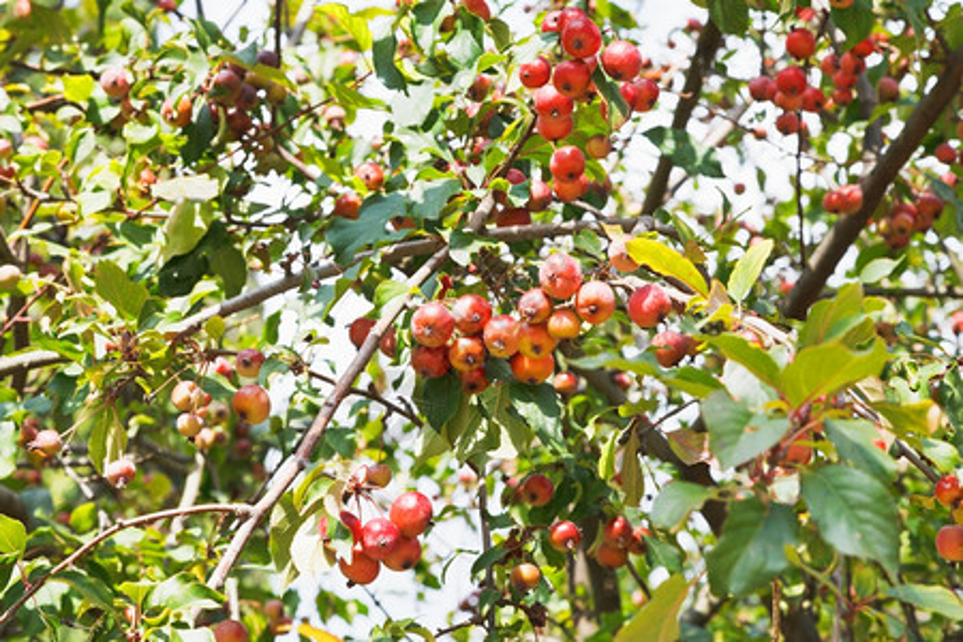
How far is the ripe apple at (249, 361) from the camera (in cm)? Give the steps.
Opposite edges: (234, 361), (264, 361)
Real size ≈ 2.0 cm
Apparent size = 264 - 234 = 30 px
Focal length ≈ 2000 px
Distance = focal length × real size / apparent size = 2000 × 2.0 / 30 = 133.3 cm
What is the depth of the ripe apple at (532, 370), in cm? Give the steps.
Opposite edges: (510, 367), (555, 367)
Real size ≈ 2.8 cm
Apparent size = 555 - 510 = 45 px
Distance = focal length × real size / apparent size = 2000 × 2.8 / 45 = 124.4 cm
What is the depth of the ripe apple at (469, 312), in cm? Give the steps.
Opposite edges: (471, 294), (471, 335)
Real size ≈ 2.5 cm
Apparent size = 335 - 294 = 41 px
Distance = focal length × real size / apparent size = 2000 × 2.5 / 41 = 122.0 cm
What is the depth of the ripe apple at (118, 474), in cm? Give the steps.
Opposite edges: (108, 482), (134, 461)
Real size ≈ 2.2 cm
Apparent size = √((134 - 108)² + (482 - 461)²) = 33 px
Distance = focal length × real size / apparent size = 2000 × 2.2 / 33 = 133.3 cm
